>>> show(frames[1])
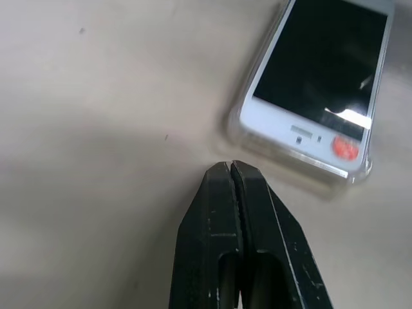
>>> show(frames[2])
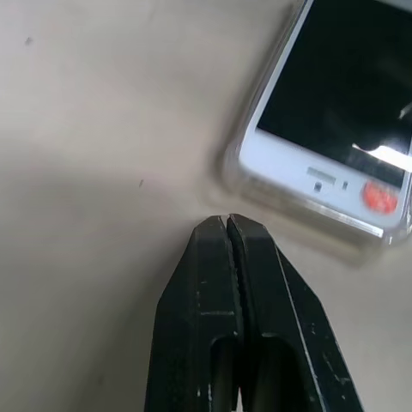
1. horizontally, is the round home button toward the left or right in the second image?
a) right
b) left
a
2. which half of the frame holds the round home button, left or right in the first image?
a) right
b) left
a
